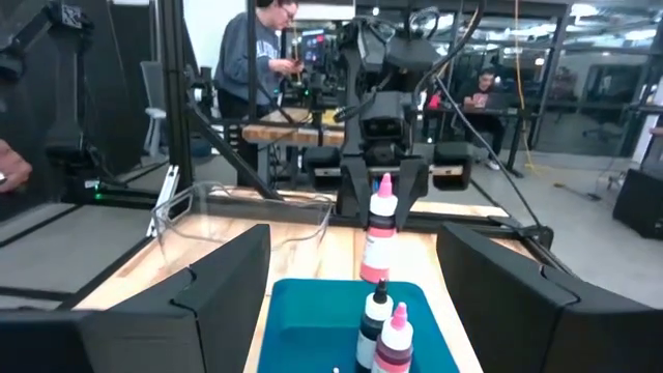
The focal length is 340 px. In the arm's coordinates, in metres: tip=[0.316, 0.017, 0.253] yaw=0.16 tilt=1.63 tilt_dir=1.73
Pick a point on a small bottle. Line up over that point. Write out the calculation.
Small bottle: at (380, 234)
Spot straight below the gripper: below the image
Offset right in the image ~ 0.042 m
Offset up in the image ~ 0.210 m
Image right, in the arm's axes = (cos(yaw), sin(yaw)) = (cos(0.16), sin(0.16)) = (0.987, 0.159)
Image up, in the arm's axes = (-sin(yaw), cos(yaw)) = (-0.159, 0.987)
Move = offset right * image right + offset up * image up = 0.042 * (0.987, 0.159) + 0.210 * (-0.159, 0.987) = (0.008, 0.214) m
Goal = tip + move = (0.316, 0.017) + (0.008, 0.214) = (0.324, 0.231) m
Length of the move = sqrt(0.008**2 + 0.214**2) = 0.214 m
Already lined up (within 0.02 m)? 0.214 >= 0.02, so no
